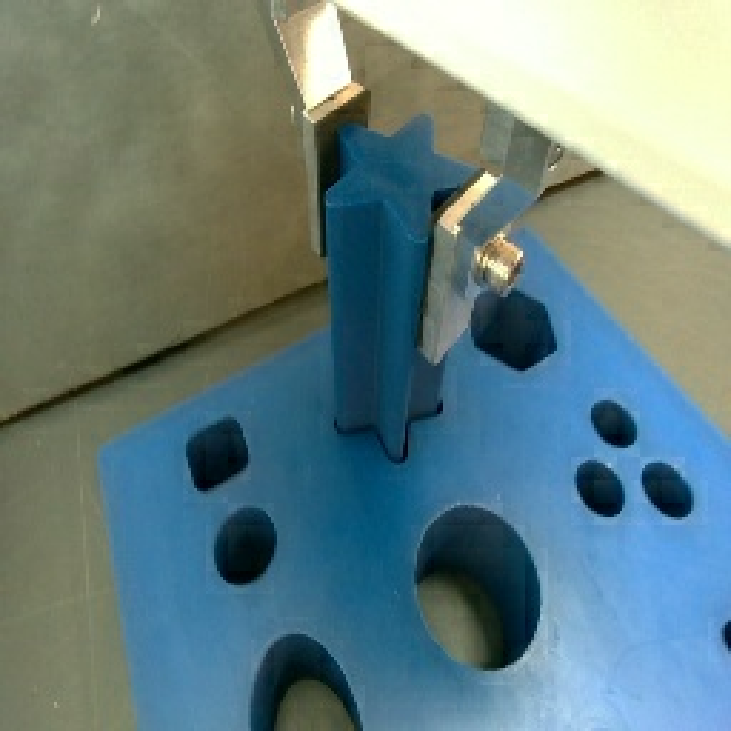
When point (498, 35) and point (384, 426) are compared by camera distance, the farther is point (384, 426).
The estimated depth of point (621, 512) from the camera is 169mm.
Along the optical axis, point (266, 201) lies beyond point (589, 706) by 147mm.
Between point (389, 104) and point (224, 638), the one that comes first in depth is point (224, 638).
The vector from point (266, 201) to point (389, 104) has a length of 99mm.
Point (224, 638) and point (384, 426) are 79mm apart.
